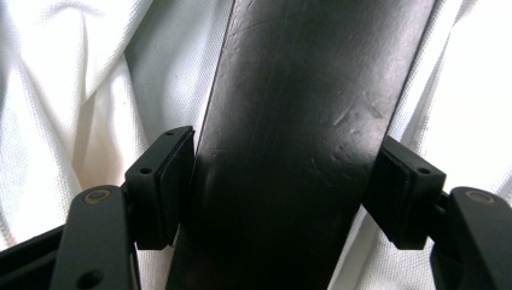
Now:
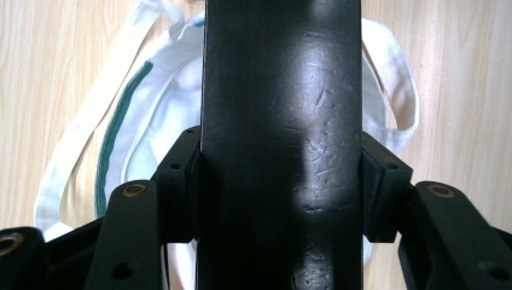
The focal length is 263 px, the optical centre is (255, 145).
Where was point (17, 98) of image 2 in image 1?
out of view
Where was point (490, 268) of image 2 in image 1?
on the gripper
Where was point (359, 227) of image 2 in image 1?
on the gripper
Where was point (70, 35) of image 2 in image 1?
out of view
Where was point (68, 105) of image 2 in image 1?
out of view
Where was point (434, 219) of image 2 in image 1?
on the gripper
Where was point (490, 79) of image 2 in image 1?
out of view
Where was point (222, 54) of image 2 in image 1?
moved
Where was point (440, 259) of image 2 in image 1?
on the gripper
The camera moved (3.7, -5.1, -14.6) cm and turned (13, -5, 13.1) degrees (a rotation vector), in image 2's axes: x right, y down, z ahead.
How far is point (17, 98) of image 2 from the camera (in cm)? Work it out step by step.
In image 1: out of view, so can't triangulate
Depth ≈ 33.1 cm
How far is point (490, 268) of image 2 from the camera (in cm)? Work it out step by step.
In image 1: it moves with the camera, so can't triangulate
Depth ≈ 4.9 cm
